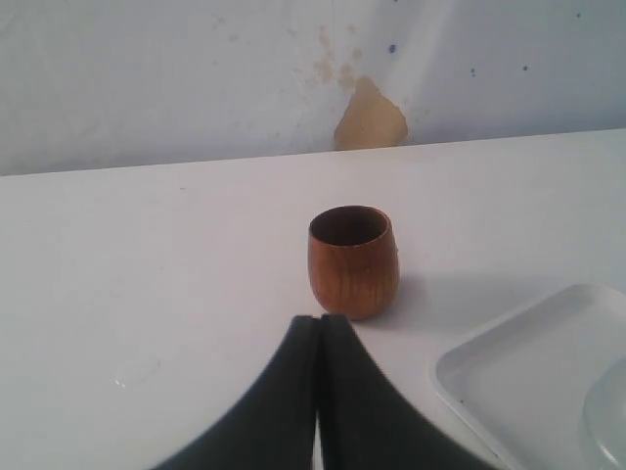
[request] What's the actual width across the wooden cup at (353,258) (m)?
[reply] Approx. 0.071 m.
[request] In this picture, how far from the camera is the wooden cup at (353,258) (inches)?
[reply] Approx. 14.2 in.
